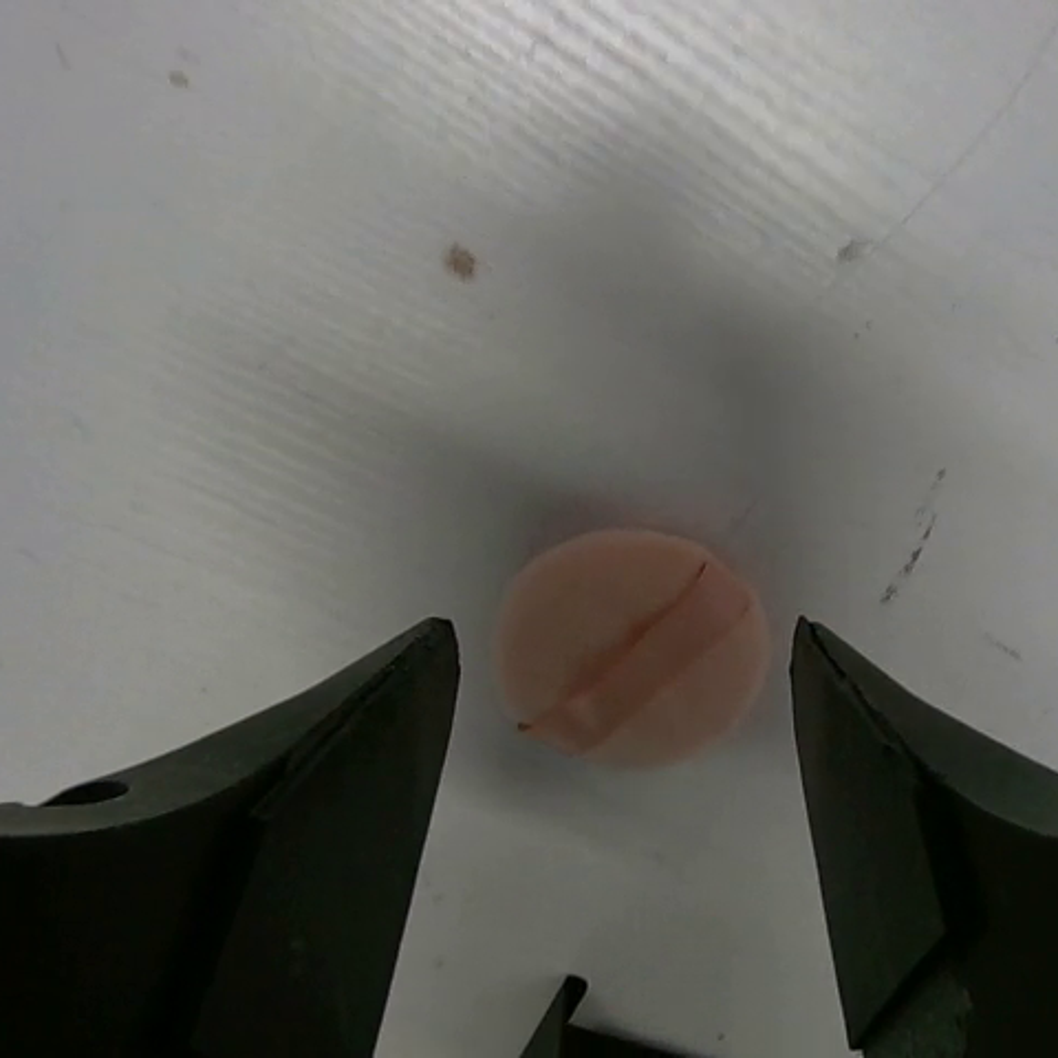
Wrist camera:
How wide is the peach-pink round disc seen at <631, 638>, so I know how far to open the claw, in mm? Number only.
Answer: 59
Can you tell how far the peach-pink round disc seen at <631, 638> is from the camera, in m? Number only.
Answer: 0.181
